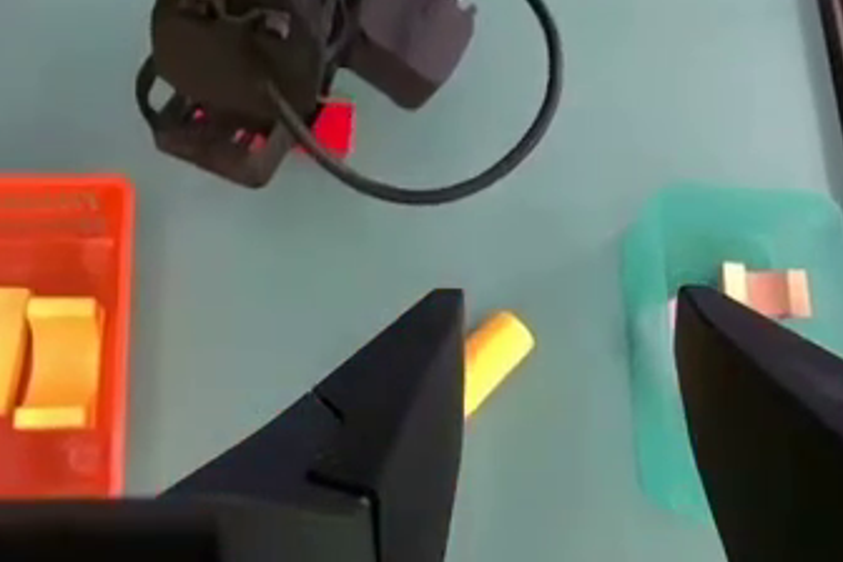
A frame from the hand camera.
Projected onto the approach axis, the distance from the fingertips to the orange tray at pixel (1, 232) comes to 28.4 cm.
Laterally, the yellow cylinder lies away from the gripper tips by 1.6 cm left.
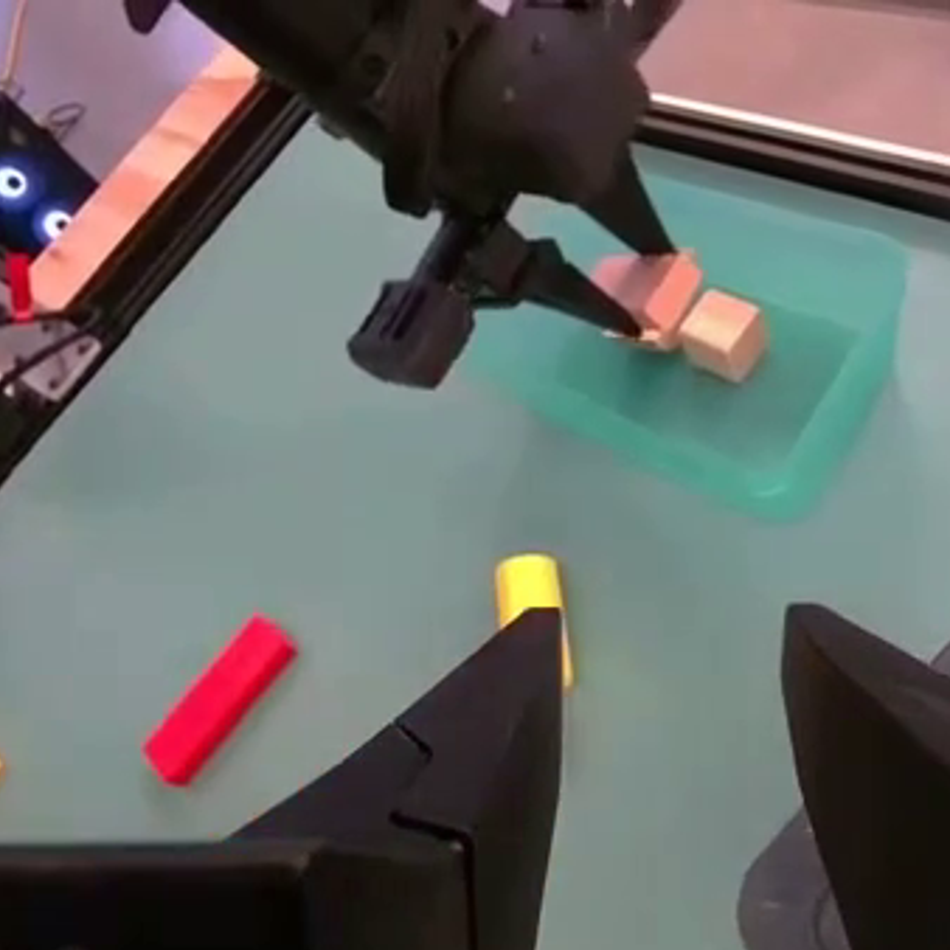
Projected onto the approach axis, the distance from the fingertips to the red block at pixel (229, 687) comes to 31.6 cm.
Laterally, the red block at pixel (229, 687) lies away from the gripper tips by 20.8 cm left.
